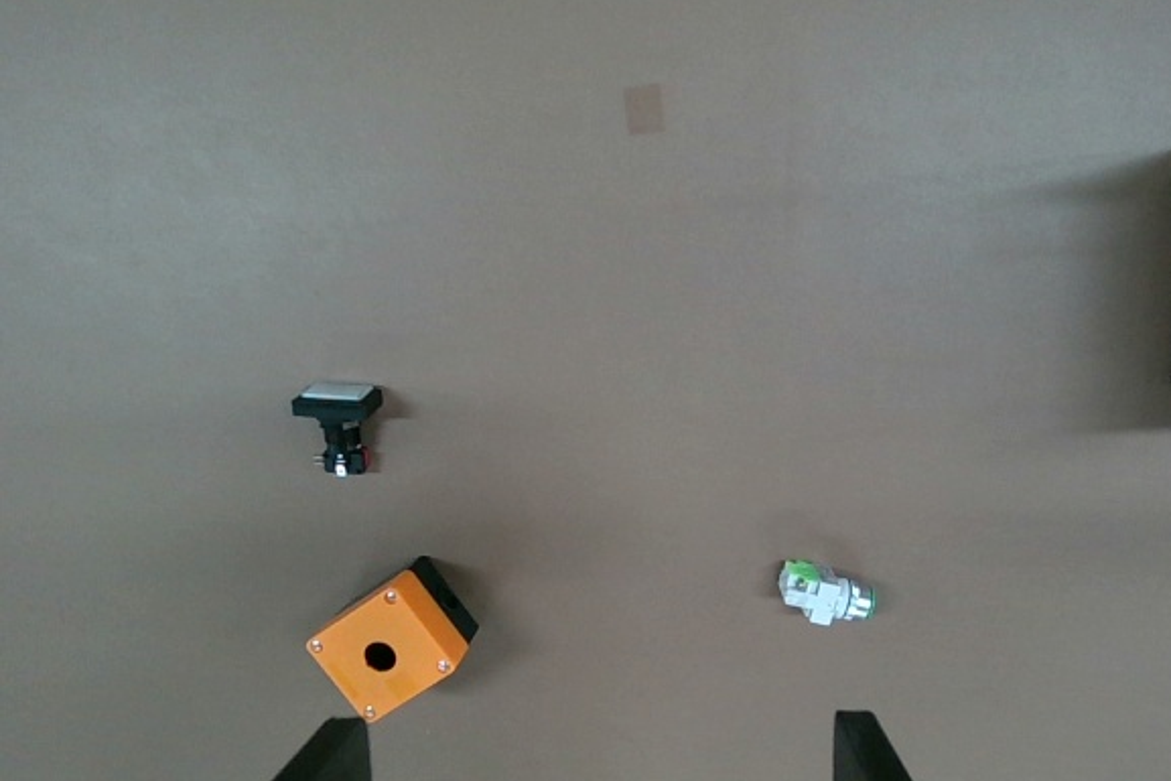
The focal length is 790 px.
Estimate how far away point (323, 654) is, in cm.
52.6
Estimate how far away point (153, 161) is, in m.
0.52
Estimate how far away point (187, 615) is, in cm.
59.2
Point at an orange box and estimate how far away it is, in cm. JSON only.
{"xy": [398, 640], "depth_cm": 52.1}
